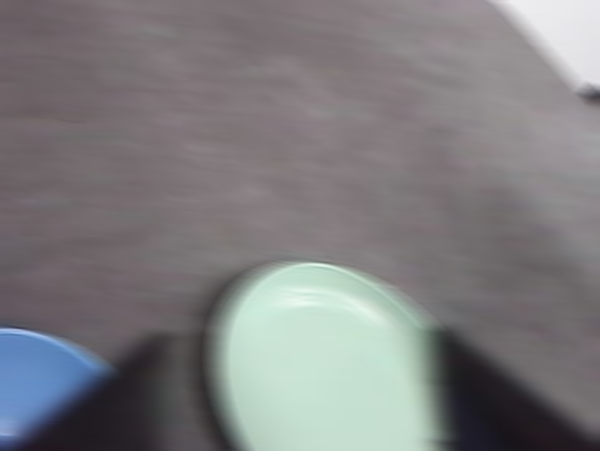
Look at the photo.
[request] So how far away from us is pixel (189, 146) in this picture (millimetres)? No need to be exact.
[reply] ~612 mm.
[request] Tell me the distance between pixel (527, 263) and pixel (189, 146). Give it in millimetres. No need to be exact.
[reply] ~353 mm.
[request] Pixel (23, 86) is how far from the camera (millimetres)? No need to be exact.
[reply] ~567 mm.
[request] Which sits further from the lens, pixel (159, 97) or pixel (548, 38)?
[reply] Pixel (548, 38).
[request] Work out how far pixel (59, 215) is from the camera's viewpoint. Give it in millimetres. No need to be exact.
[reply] ~505 mm.
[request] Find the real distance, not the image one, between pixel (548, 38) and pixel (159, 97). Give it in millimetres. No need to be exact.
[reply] ~1002 mm.
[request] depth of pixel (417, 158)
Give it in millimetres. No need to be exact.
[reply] ~768 mm.
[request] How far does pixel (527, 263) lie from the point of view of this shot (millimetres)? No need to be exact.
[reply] ~736 mm.
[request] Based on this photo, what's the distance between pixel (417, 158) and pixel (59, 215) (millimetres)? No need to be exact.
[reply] ~392 mm.
